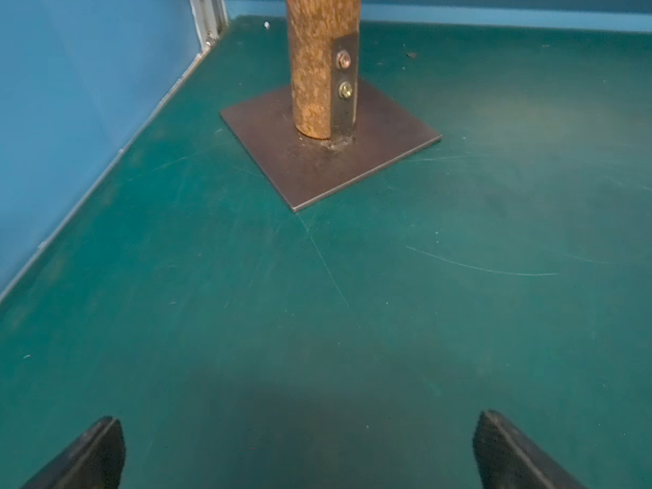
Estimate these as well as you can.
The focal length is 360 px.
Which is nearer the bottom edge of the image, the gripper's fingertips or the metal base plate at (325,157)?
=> The gripper's fingertips.
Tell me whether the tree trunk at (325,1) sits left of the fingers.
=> No.
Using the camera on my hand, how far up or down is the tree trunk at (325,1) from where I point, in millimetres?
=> up 90
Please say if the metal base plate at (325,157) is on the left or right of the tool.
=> right
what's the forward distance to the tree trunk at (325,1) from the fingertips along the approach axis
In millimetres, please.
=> 194
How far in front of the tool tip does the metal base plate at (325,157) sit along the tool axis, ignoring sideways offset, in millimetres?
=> 216
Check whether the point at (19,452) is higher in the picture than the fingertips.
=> No.
